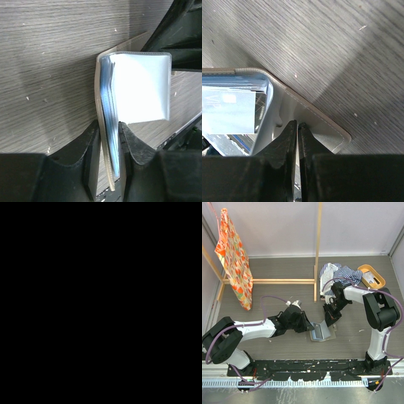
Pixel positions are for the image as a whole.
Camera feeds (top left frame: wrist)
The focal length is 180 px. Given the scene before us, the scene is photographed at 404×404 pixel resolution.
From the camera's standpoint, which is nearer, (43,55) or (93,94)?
(43,55)

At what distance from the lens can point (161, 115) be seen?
18.6 centimetres

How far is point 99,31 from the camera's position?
0.168 m

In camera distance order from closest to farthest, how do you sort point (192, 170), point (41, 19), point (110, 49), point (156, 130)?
point (192, 170) → point (41, 19) → point (110, 49) → point (156, 130)

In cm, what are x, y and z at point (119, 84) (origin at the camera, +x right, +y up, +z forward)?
(1.7, 1.4, 16.1)

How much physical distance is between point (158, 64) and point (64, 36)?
0.087 m

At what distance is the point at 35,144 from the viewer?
16.4 centimetres

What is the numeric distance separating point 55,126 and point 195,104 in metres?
0.342

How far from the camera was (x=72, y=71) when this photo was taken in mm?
164

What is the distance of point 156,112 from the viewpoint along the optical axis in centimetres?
18.3

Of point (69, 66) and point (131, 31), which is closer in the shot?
point (69, 66)

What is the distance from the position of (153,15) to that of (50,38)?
0.429 feet

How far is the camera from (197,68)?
175mm

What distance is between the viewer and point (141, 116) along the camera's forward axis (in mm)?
178

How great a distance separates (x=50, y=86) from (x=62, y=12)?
59 millimetres

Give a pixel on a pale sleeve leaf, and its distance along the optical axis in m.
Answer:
(143, 86), 0.170 m

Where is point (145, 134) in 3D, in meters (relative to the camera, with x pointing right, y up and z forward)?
(0.072, -0.054, 0.289)

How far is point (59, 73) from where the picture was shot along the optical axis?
156mm
